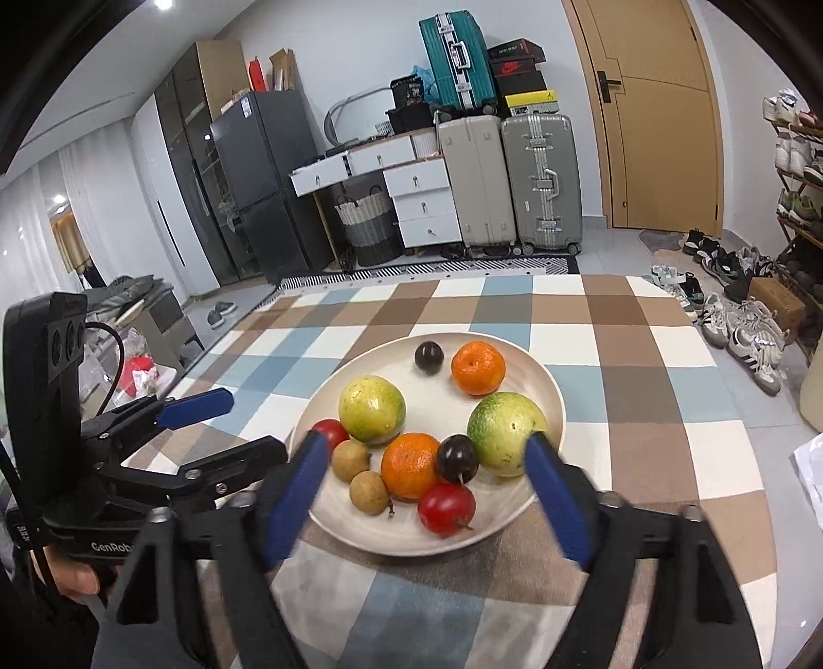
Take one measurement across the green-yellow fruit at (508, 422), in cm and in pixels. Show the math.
True size ≈ 4.5 cm
Edges: (483, 466), (524, 396)
Size in pixels = sqrt((524 - 483)^2 + (466 - 396)^2) = 81 px
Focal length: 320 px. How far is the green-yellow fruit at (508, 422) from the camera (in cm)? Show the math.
Depth = focal length * true size / size in pixels = 320 * 4.5 / 81 = 17.8 cm
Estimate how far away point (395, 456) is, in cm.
17.6
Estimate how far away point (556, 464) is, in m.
0.089
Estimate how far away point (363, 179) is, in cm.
195.1
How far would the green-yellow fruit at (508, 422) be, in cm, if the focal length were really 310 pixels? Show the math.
Depth = focal length * true size / size in pixels = 310 * 4.5 / 81 = 17.2 cm
